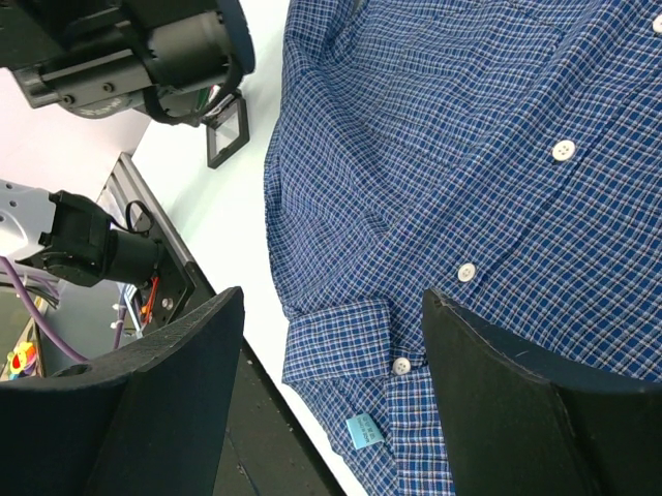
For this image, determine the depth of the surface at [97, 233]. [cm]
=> 43.9
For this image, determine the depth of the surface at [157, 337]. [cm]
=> 9.6
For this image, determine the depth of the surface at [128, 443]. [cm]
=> 6.7
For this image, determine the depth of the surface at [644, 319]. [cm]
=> 19.1
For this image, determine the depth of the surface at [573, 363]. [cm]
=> 8.0
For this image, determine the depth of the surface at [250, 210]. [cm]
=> 43.6
